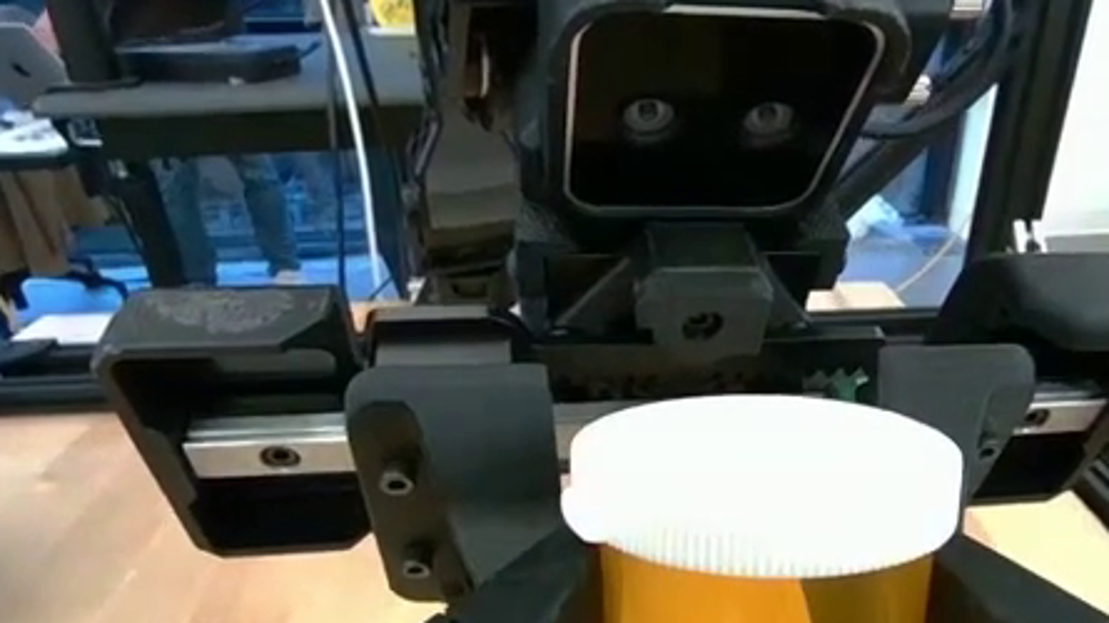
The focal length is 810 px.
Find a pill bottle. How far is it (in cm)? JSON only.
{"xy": [761, 504], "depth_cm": 7.9}
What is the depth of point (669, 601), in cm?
8.2
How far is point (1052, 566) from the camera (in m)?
0.410
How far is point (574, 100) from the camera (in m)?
0.111
